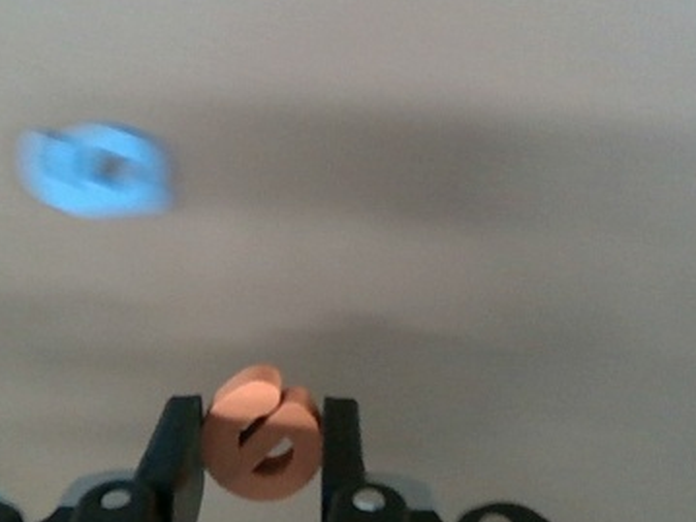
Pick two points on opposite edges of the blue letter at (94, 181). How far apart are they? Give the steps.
Physical size ≈ 2.6 cm
Endpoints: (94, 123), (94, 216)
Size in the image = 216 - 123 = 93 px
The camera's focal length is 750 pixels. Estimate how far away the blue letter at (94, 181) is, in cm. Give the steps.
Distance = focal length × physical size / size in the image = 750 × 2.6 / 93 = 21.0 cm
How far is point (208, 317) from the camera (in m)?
0.227
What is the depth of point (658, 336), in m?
0.239
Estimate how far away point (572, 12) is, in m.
0.214
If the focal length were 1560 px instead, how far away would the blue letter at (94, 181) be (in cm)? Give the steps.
Distance = focal length × physical size / size in the image = 1560 × 2.6 / 93 = 43.6 cm
